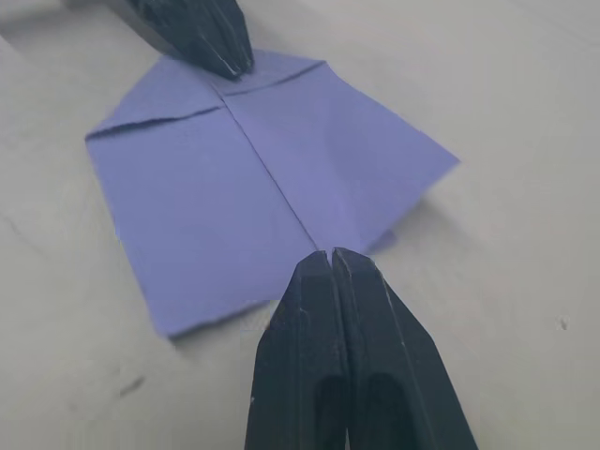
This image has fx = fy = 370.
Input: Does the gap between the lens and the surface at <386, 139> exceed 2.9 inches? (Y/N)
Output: Y
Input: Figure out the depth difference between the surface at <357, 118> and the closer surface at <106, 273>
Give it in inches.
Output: It's 1.5 inches farther away.
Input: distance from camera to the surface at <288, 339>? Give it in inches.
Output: The camera is 2.5 inches from the surface at <288, 339>.
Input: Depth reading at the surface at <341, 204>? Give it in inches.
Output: About 4.8 inches from the camera.
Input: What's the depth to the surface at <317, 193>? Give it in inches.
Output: The surface at <317, 193> sits about 4.9 inches away.
